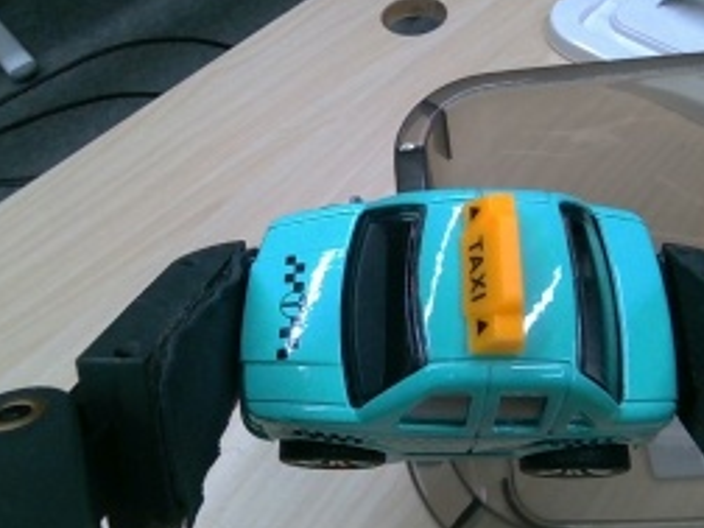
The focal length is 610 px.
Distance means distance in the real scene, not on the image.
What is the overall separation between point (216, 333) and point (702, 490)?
24.8 centimetres

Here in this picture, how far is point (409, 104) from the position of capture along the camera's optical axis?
0.397m

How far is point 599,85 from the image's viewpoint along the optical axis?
0.684 ft

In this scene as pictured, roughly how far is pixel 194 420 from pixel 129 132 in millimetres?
391

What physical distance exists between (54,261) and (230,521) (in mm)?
193

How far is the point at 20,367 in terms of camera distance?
332 millimetres

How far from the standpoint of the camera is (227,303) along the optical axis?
0.080 m

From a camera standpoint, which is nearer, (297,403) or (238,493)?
(297,403)

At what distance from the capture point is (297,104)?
0.414 meters

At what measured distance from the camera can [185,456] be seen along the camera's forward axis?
0.228 feet

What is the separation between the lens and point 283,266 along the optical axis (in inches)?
3.19

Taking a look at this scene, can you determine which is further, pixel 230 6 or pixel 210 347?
pixel 230 6

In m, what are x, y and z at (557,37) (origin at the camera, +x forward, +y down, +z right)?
(0.403, -0.156, 0.141)

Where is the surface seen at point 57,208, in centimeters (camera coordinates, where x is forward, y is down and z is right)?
(39.5, -3.5, -18.4)

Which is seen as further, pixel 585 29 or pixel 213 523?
pixel 585 29

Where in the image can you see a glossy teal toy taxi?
(453, 319)

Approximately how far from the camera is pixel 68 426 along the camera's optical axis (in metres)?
0.063

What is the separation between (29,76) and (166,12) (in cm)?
37.4
